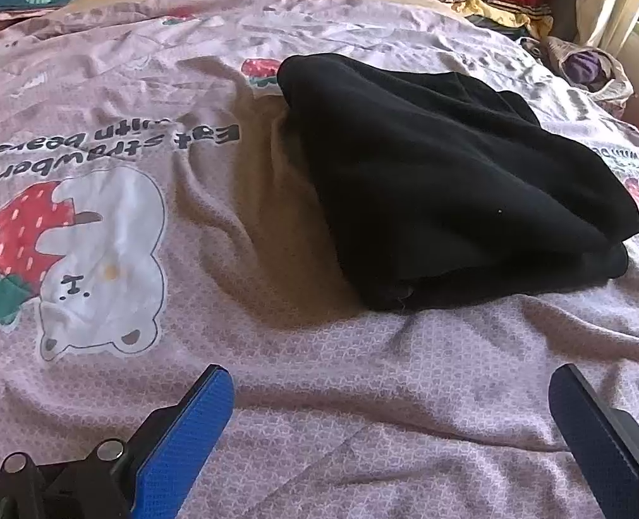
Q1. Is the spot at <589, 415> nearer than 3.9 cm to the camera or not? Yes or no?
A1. no

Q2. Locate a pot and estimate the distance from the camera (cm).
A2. pot not found

